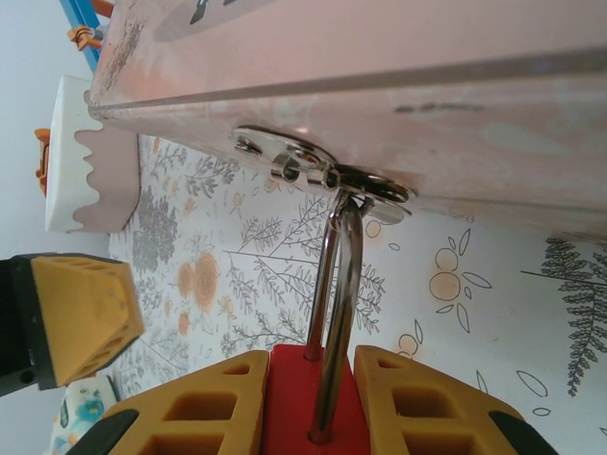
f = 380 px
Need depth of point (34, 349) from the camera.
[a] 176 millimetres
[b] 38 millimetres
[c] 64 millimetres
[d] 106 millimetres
a
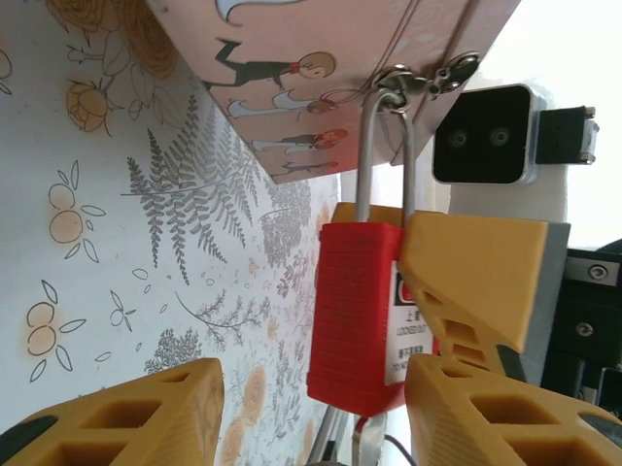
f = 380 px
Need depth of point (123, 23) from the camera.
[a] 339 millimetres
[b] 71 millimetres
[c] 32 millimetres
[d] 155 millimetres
d
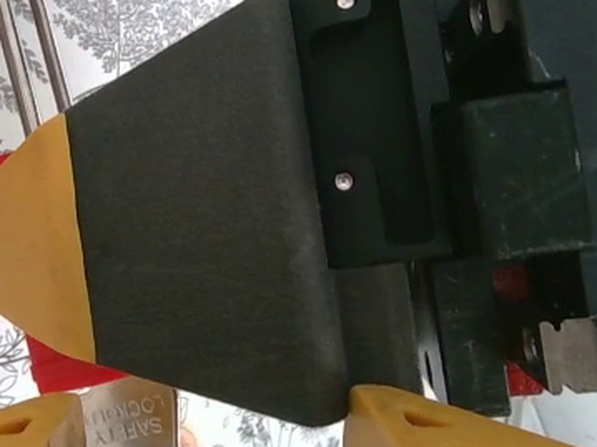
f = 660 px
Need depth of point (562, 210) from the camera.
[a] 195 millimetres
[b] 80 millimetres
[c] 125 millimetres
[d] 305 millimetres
b
